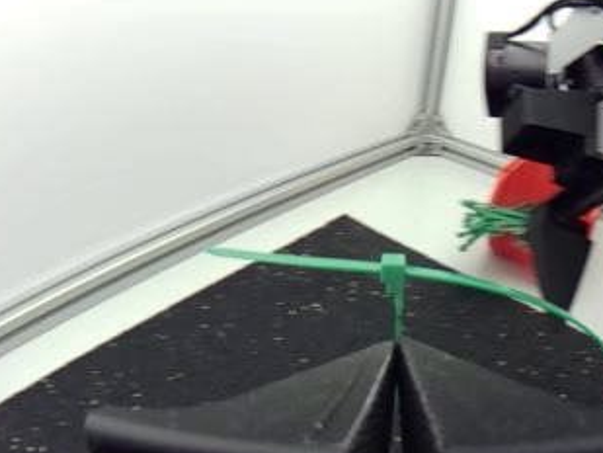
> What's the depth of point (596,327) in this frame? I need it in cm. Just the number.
44.3
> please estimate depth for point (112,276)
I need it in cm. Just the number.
51.1
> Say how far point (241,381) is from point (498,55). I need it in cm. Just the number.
35.0
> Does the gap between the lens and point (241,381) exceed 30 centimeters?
yes
